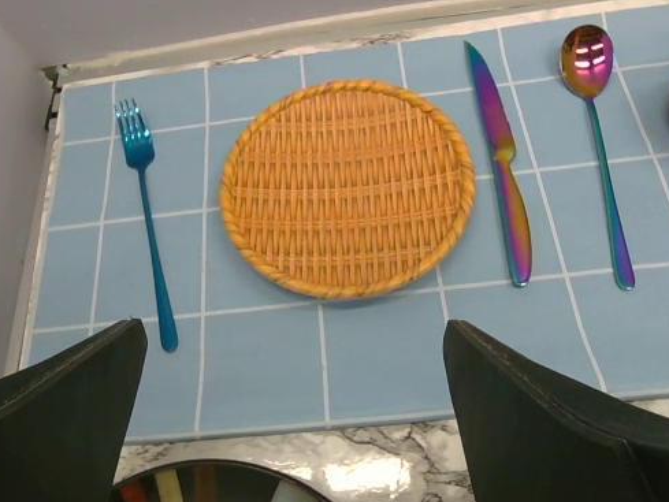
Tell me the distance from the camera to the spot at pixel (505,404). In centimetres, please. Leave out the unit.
10.3
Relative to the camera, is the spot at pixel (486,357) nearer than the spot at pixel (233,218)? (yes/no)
Yes
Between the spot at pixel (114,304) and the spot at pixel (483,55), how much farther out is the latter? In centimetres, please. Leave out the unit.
6.5
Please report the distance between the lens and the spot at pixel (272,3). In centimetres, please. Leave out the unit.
47.5
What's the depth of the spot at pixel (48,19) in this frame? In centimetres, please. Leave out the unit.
46.6
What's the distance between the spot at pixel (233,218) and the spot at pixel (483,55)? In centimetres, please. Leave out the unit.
24.5
